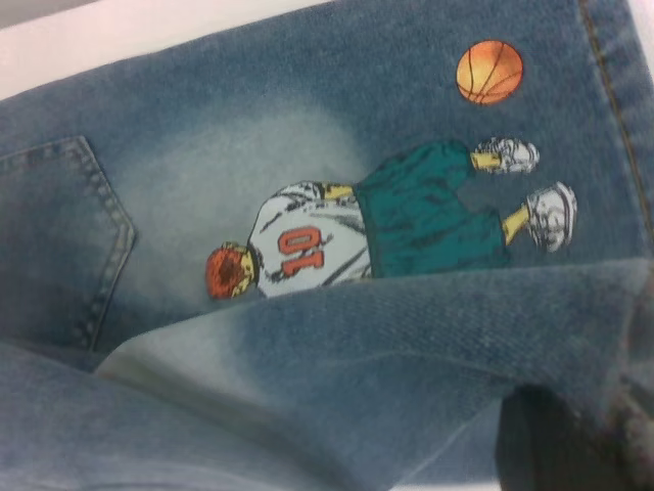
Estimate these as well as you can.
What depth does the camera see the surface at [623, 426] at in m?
Around 0.118 m
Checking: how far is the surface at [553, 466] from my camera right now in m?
Around 0.094 m
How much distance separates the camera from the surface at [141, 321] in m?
Around 0.316 m
